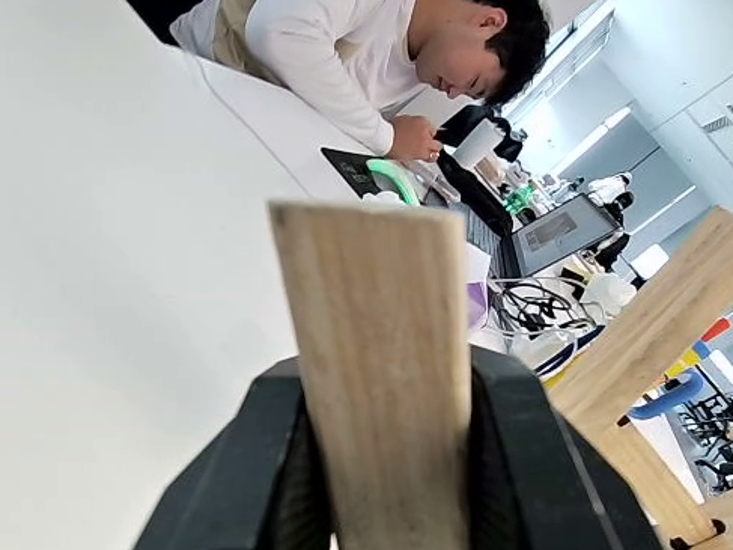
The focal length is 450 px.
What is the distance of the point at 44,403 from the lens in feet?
0.617

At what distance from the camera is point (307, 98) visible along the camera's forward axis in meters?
0.781

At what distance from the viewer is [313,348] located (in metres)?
0.065

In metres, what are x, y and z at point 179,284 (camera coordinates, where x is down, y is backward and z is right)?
(0.007, -0.291, -0.115)

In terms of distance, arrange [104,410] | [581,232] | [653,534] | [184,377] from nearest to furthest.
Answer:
[653,534] < [104,410] < [184,377] < [581,232]

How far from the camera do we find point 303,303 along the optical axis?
64mm

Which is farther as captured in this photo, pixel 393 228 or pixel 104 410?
pixel 104 410

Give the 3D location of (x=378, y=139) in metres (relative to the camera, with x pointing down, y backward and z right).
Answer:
(-0.249, -0.882, 0.024)

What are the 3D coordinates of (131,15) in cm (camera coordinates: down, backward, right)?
(-26.2, -51.7, -23.9)

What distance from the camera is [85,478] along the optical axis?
177mm

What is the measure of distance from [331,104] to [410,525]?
0.792 metres

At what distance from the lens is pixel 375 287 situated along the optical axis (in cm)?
6.2

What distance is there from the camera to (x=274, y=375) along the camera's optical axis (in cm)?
7.6

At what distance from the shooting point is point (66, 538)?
6.26 inches

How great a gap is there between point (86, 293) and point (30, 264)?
0.084 ft

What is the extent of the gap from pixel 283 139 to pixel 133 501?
50.8 cm

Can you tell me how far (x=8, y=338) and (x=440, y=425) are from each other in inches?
8.15

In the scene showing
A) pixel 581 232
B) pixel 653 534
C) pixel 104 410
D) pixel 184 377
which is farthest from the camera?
pixel 581 232

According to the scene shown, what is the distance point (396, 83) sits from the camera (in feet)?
3.231

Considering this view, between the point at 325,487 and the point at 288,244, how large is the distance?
0.039 metres

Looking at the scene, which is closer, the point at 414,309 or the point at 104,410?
the point at 414,309

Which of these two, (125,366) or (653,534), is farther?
(125,366)

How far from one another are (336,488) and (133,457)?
0.540 feet
